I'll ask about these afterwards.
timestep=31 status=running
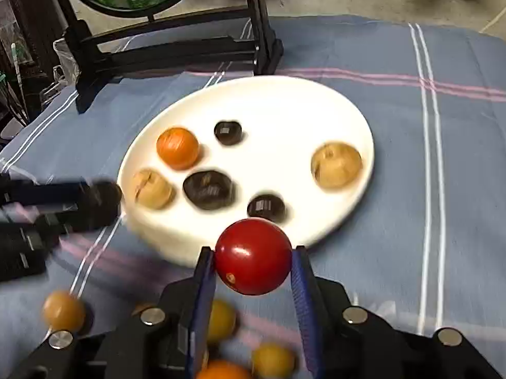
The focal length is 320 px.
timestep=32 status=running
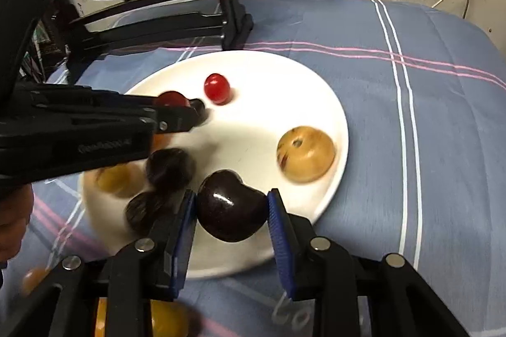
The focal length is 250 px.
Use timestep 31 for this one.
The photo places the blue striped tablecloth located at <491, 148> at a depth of 0.26 metres.
